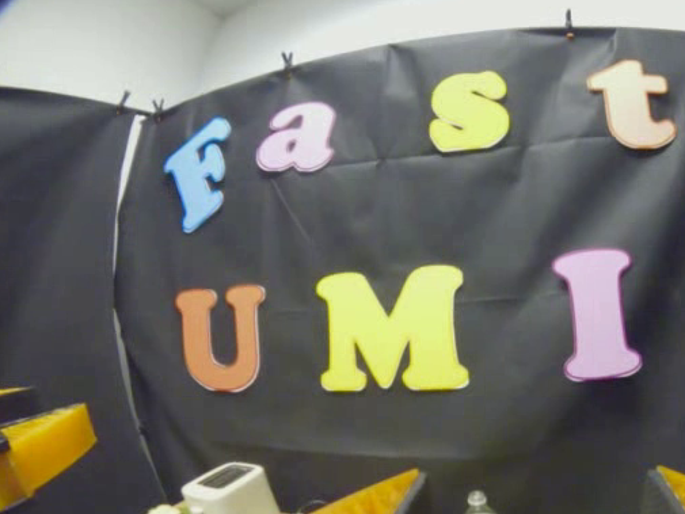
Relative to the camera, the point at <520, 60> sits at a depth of 983 millimetres.
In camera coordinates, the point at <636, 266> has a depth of 738 millimetres.
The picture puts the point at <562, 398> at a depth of 759 millimetres.
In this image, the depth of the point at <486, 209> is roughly 934 millimetres.
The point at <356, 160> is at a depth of 1103 millimetres.
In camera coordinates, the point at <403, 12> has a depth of 1235 millimetres.
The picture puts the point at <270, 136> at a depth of 1196 millimetres.
